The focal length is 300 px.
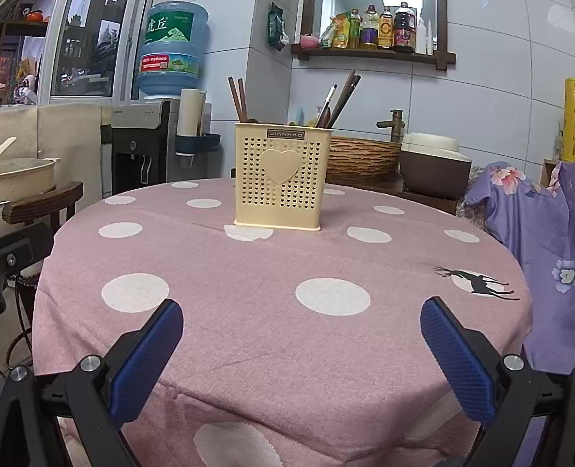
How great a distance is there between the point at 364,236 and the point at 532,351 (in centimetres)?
61.0

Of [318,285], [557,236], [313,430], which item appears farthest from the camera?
[557,236]

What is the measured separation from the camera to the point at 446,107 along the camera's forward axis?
1090mm

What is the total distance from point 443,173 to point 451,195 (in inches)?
3.11

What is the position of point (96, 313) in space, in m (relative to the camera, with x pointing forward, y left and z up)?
(0.205, 0.159, -0.068)

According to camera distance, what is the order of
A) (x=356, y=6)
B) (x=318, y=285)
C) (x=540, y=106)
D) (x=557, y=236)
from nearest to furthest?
(x=318, y=285), (x=557, y=236), (x=540, y=106), (x=356, y=6)

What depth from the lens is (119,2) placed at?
86.4 cm

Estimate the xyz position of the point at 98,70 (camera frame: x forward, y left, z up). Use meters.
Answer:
(0.937, 0.818, 0.670)

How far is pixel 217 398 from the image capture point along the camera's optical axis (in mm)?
154

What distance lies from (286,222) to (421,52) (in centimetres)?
107.9

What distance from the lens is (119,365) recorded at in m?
0.068

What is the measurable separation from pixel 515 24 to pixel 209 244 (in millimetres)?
1554

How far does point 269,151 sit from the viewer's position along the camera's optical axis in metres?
0.409

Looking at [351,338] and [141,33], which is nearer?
[351,338]

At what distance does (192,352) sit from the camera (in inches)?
7.42

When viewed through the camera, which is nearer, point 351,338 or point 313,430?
point 313,430

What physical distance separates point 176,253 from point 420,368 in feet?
0.926

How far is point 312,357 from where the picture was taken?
0.195 m

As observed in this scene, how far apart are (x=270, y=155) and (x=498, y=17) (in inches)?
54.28

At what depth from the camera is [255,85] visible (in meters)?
1.095

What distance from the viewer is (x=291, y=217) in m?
0.445

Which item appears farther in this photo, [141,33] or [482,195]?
[141,33]

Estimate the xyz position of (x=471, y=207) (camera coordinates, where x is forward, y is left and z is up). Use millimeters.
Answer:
(761, -543, 70)
